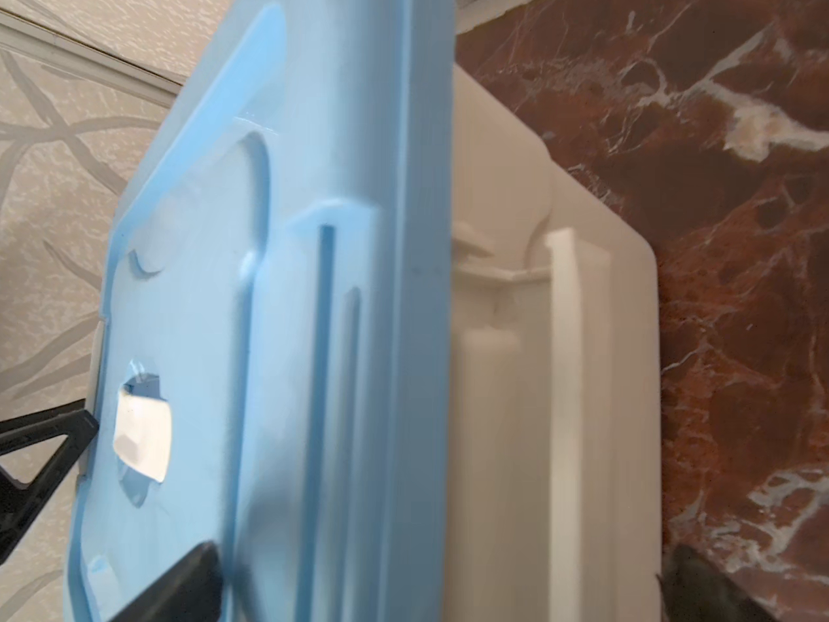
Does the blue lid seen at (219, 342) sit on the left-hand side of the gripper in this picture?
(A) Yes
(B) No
(A)
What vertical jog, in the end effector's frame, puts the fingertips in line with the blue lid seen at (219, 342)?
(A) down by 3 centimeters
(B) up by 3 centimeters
(B)
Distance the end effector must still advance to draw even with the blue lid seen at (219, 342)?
4 centimeters
